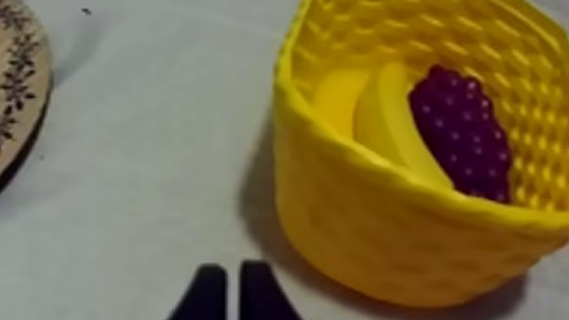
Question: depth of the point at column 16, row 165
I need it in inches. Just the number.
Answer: 12.8

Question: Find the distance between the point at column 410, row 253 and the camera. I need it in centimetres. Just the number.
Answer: 26.9

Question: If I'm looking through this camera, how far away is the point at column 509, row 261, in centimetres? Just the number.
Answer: 26.4

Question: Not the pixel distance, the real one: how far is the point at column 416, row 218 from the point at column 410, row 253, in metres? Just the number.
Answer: 0.029

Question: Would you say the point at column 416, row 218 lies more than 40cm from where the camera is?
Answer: no

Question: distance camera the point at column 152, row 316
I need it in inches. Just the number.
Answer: 11.2

